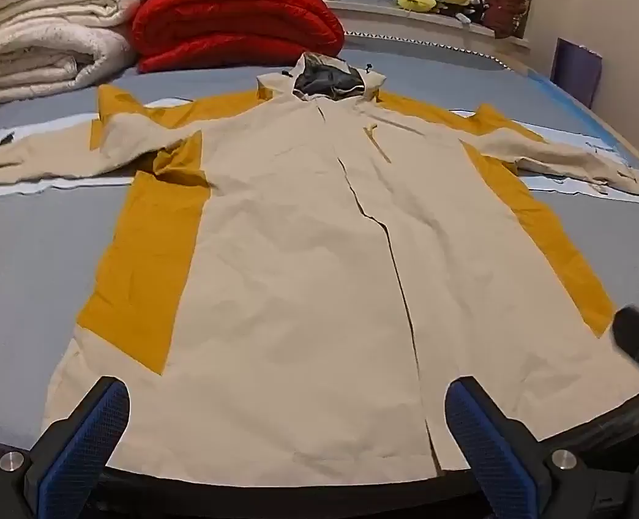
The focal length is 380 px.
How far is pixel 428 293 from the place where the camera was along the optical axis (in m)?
0.362

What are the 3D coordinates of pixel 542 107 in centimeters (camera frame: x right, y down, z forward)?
(70.9, -47.5, 97.0)

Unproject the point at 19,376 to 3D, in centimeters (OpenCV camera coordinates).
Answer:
(-28.2, 11.1, 26.3)

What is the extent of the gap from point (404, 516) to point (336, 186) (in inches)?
21.46

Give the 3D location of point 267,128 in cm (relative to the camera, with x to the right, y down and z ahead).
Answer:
(-8.5, -22.3, 61.3)

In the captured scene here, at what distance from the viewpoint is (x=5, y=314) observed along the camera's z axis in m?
0.308

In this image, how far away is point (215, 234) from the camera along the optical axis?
0.411 meters

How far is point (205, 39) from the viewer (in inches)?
33.28

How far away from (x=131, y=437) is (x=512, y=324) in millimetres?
361

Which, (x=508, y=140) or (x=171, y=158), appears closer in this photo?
(x=171, y=158)

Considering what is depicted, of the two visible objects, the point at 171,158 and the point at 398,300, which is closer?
the point at 398,300

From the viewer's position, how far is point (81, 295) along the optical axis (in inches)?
13.53

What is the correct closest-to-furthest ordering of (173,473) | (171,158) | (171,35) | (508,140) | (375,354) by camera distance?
(173,473)
(375,354)
(171,158)
(508,140)
(171,35)

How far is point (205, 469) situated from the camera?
0.760 feet

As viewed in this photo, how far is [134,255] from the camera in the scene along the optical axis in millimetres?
373

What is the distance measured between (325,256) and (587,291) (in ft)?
1.109

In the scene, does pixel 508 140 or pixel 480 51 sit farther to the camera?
pixel 480 51

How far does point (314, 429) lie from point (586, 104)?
5.619 feet

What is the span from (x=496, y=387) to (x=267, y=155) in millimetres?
437

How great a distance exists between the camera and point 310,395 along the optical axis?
0.282 meters

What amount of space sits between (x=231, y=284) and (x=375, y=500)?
237mm

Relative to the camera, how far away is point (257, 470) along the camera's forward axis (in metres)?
0.237

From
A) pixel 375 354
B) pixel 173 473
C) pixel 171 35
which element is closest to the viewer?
pixel 173 473
